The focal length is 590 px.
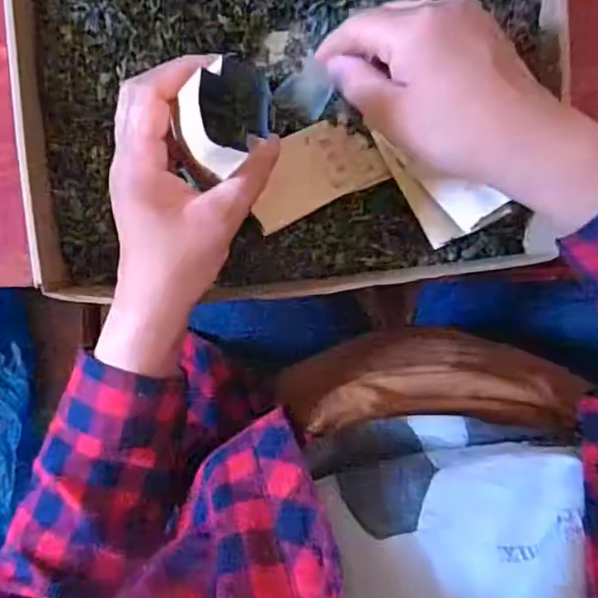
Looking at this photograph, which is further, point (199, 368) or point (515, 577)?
point (199, 368)

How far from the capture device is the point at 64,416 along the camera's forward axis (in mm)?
330

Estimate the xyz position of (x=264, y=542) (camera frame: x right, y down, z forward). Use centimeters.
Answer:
(-1.6, 10.6, 25.8)

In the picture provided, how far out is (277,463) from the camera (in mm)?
296

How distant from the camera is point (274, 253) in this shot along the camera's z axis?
1.253 ft

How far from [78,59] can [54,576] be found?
1.038ft

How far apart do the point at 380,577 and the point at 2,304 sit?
0.386 m

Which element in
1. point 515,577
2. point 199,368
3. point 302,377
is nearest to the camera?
point 515,577

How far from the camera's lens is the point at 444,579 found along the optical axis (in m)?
0.239

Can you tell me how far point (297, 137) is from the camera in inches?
15.49

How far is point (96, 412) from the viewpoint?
0.319 m

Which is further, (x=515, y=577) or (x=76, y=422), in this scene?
(x=76, y=422)

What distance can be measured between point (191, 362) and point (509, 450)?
11.39 inches

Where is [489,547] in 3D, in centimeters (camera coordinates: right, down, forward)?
(7.3, 9.8, 24.5)

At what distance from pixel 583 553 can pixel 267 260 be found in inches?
9.04

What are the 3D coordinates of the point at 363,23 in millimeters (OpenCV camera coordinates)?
(32, -145, 315)

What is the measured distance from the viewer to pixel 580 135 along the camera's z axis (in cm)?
29.3

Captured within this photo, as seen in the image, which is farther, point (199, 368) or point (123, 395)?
point (199, 368)

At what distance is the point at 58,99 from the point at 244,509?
0.281m

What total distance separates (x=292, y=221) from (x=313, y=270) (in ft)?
0.115

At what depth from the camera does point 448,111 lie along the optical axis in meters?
0.301

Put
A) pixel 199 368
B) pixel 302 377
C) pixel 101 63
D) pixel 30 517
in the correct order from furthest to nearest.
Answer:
pixel 199 368, pixel 302 377, pixel 101 63, pixel 30 517

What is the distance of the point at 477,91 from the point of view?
0.964 ft
